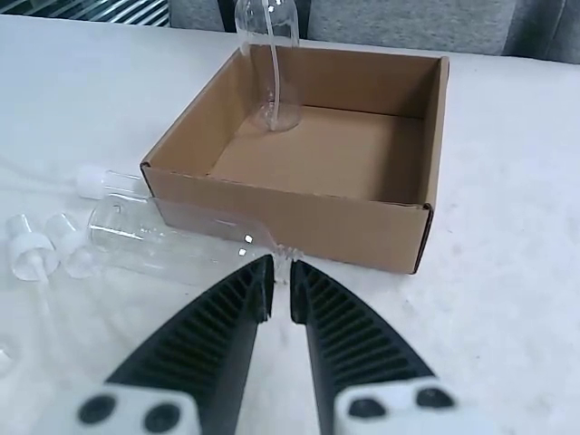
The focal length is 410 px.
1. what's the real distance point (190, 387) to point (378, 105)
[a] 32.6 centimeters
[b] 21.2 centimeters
[a]
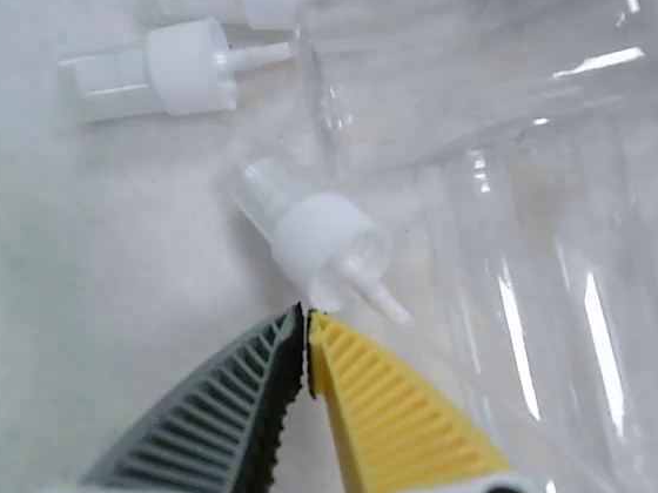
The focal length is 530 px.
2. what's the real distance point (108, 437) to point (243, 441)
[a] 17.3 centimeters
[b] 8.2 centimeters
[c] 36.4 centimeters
[b]
